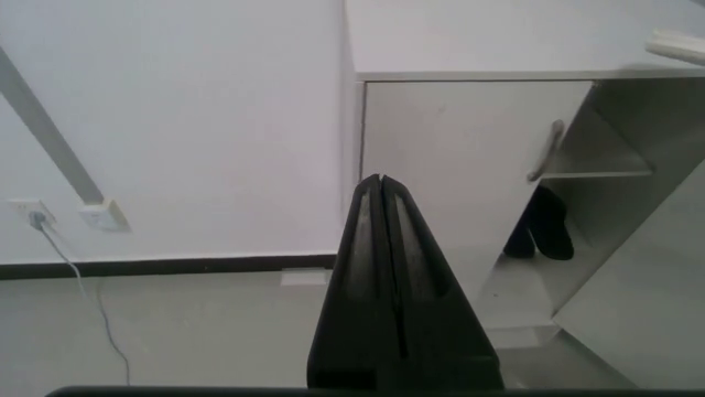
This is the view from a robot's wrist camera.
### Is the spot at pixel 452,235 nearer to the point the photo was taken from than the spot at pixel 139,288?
Yes.

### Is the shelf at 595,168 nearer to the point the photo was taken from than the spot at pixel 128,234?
Yes.

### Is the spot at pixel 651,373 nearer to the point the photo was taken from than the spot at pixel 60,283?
Yes.

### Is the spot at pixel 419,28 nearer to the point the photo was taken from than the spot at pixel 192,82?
Yes.

